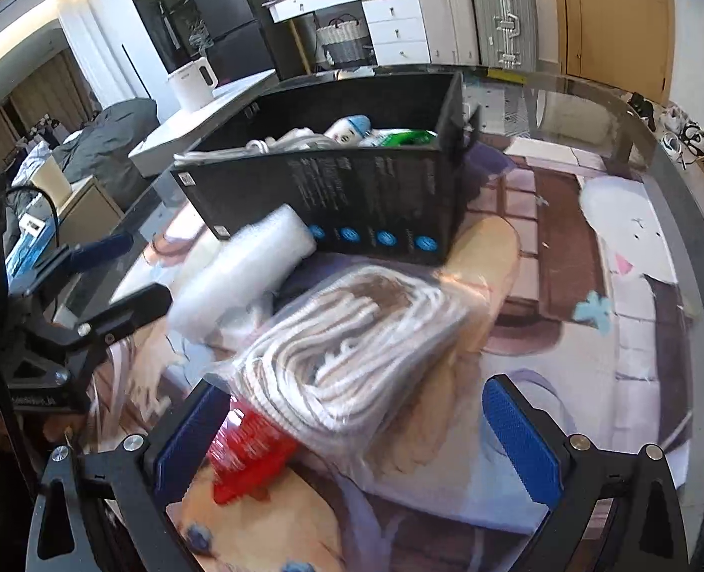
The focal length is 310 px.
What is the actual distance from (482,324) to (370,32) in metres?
2.117

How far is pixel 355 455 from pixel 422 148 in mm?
129

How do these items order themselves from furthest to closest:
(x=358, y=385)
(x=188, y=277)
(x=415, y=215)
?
(x=188, y=277) > (x=415, y=215) > (x=358, y=385)

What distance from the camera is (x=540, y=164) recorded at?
202mm

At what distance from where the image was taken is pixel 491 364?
0.419 feet

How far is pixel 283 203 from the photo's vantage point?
166mm

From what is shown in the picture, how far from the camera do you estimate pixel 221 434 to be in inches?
4.36

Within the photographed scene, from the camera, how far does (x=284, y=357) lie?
0.364 ft

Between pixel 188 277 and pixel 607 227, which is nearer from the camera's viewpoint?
pixel 607 227

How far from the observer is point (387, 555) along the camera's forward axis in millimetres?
88

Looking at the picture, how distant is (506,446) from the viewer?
81 millimetres

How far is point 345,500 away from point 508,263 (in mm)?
147

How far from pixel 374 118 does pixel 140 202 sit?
14.20 inches

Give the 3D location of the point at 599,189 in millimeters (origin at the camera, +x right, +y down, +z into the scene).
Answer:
(192, -77, 173)

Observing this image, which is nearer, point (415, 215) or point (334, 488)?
point (334, 488)

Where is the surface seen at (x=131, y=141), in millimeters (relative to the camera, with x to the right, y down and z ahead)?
(-1262, -834, 1278)

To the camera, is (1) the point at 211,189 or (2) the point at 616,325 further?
(1) the point at 211,189

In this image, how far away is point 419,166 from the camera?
11.8 cm

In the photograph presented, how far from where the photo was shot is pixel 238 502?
0.113 metres

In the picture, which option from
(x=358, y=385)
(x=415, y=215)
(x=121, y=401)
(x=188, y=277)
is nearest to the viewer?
(x=358, y=385)

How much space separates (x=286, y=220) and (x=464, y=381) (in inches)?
4.43

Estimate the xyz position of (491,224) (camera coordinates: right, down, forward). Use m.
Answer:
(0.087, -0.039, 0.176)

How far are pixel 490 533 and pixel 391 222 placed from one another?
0.151 meters
